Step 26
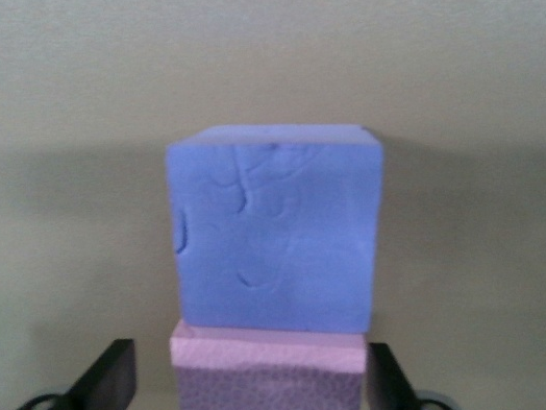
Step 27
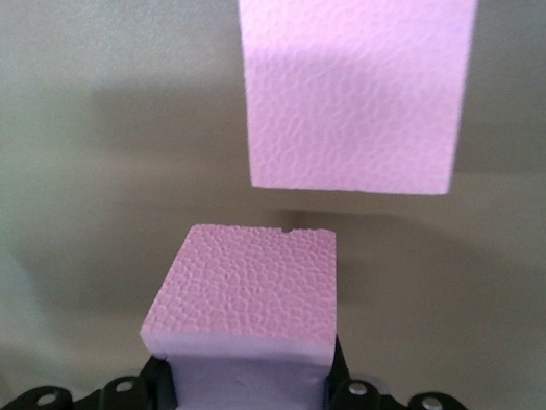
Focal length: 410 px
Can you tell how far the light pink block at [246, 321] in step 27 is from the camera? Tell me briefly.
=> 4.7 inches or so.
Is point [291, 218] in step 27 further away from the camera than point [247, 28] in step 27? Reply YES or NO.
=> YES.
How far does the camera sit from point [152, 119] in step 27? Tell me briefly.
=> Maybe 8.0 inches.
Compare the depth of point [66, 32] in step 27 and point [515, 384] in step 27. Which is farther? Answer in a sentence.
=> Point [515, 384] in step 27 is farther.
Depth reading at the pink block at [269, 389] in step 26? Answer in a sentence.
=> It's about 5.1 inches away.
